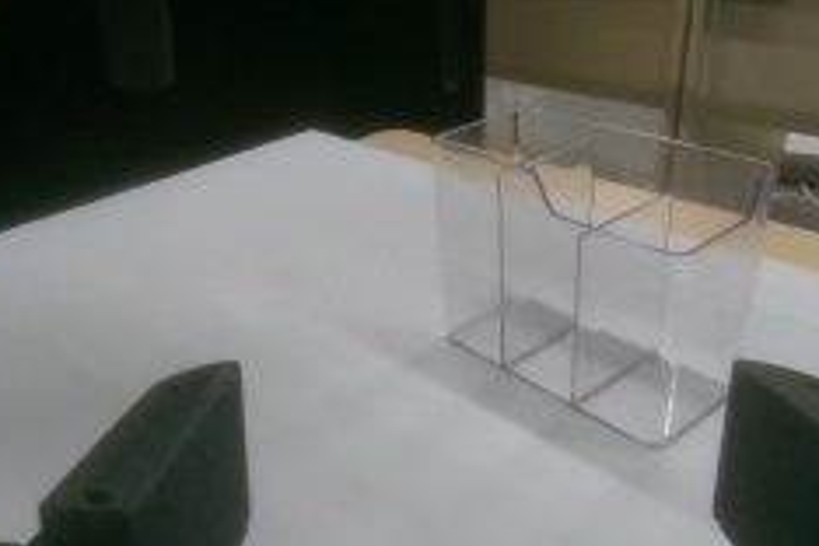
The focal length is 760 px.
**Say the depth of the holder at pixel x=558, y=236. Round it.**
about 29 cm

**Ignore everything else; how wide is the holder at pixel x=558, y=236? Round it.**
about 13 cm

